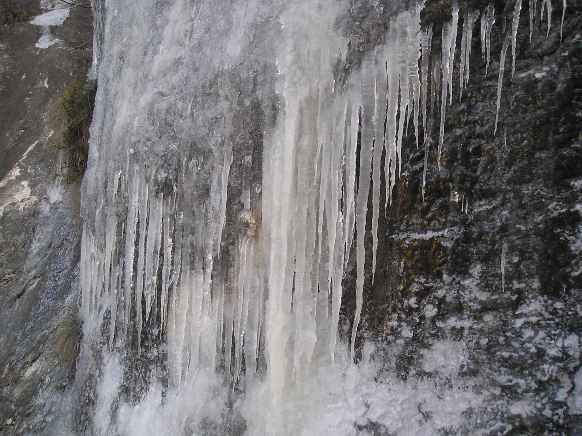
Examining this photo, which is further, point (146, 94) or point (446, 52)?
point (146, 94)

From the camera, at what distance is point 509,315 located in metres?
1.36

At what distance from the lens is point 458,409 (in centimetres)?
141

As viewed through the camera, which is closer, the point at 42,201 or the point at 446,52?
the point at 446,52

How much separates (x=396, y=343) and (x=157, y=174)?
189cm

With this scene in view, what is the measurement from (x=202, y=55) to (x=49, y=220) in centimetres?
261

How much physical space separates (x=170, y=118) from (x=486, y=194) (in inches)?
78.9

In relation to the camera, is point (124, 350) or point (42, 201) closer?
point (124, 350)

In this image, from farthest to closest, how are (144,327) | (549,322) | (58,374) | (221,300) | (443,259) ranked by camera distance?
1. (58,374)
2. (144,327)
3. (221,300)
4. (443,259)
5. (549,322)

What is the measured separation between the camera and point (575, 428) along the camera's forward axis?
1154 mm

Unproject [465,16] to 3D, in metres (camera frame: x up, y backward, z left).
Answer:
(0.82, -1.56, -0.71)

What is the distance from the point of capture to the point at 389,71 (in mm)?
1651

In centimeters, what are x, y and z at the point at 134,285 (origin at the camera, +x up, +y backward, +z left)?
(-49, -282, 115)

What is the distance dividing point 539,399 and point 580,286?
0.39m

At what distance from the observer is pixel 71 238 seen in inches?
151

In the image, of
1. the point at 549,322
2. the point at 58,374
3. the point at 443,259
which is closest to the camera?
the point at 549,322

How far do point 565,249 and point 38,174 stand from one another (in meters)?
4.52

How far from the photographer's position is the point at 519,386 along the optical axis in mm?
1298

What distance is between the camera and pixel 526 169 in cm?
139

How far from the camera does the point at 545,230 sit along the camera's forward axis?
52.1 inches

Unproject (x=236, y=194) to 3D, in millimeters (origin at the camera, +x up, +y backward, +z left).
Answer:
(137, -2266, 322)

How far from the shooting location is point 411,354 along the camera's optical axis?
1.58m

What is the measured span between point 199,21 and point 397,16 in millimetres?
1416
